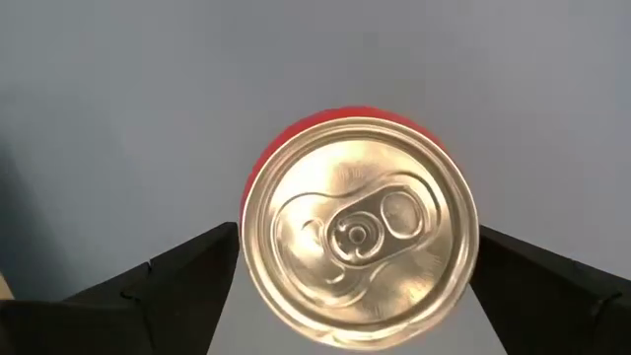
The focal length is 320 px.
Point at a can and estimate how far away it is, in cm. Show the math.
Location: (360, 236)
Opposite edges: (253, 278), (462, 177)
Apparent size = sqrt((462 - 253)^2 + (278 - 177)^2) = 232 px
Physical size: about 6.3 cm
Depth = focal length * physical size / apparent size = 320 * 6.3 / 232 = 8.7 cm
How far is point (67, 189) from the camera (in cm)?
20.3
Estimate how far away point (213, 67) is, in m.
0.198
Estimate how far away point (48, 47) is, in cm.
20.4
